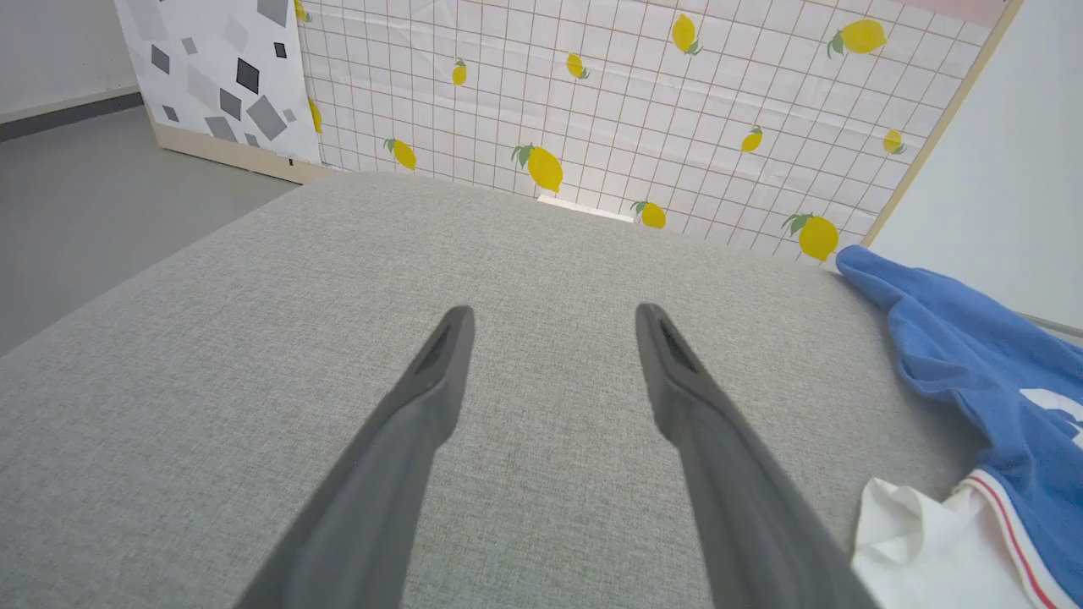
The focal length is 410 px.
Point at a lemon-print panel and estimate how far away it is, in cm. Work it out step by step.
Location: (593, 85)
Edge pixels: (321, 131), (942, 131)
Size in the image = 942 − 321 = 621 px
Physical size ≈ 124.8 cm
Depth = focal length × physical size ÷ size in the image = 410 × 124.8 ÷ 621 = 82.4 cm
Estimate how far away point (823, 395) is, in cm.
23.4
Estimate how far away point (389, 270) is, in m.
0.28
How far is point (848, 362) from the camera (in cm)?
26.2
